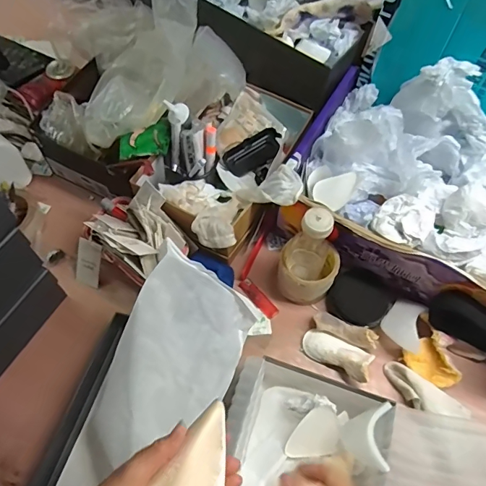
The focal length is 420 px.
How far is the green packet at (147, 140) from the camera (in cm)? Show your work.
Edge pixels: (119, 138), (170, 138)
True size ≈ 8.2 cm
Apparent size = 170 - 119 = 51 px
Distance from the camera = focal length * true size / apparent size = 420 * 8.2 / 51 = 67.5 cm
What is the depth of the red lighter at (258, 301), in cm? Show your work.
Edge pixels: (241, 280), (275, 315)
True size ≈ 7.9 cm
Apparent size = sqrt((275 - 241)^2 + (315 - 280)^2) = 49 px
Distance from the camera = focal length * true size / apparent size = 420 * 7.9 / 49 = 67.7 cm
